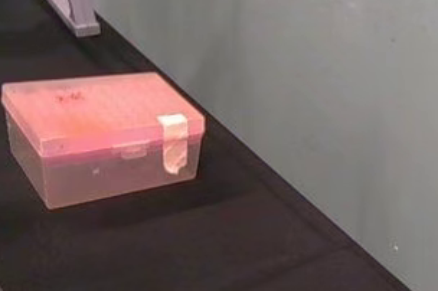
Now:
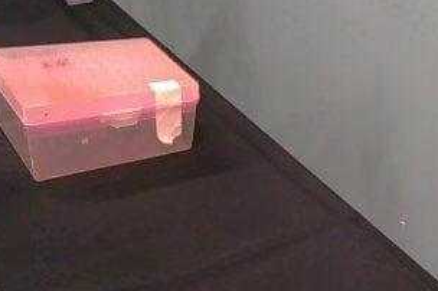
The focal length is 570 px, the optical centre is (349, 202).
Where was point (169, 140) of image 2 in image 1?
[174, 170]
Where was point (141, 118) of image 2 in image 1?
[150, 150]
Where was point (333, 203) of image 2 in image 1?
[330, 232]
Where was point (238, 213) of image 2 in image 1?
[240, 241]
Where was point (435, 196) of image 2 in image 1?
[428, 222]
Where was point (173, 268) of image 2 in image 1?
out of view
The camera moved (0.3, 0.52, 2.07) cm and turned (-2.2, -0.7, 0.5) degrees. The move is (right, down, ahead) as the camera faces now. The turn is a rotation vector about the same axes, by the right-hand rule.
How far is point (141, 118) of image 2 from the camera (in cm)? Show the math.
In image 1: (150, 150)
Lens distortion: small
Without the rotation = (150, 150) rotated by (2.2, 0.7, -0.5) degrees = (156, 130)
Parallax in x = 156 - 141 = 15 px
Pixels from centre = 156 - 349 = -193 px
Depth = (focal length * move right - pixels from centre * move ahead) / parallax = (570 * 0.3 - (-193) * 2.07) / 15 = (171 - (-399.51)) / 15 = 570.51 / 15 = 38.0 cm
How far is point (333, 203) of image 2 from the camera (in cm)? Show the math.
In image 1: (330, 232)
Lens distortion: small
Without the rotation = (330, 232) rotated by (2.2, 0.7, -0.5) degrees = (337, 210)
Parallax in y = 210 - 203 = 7 px, too small to triangulate
Estimated depth ~ 41.6 cm
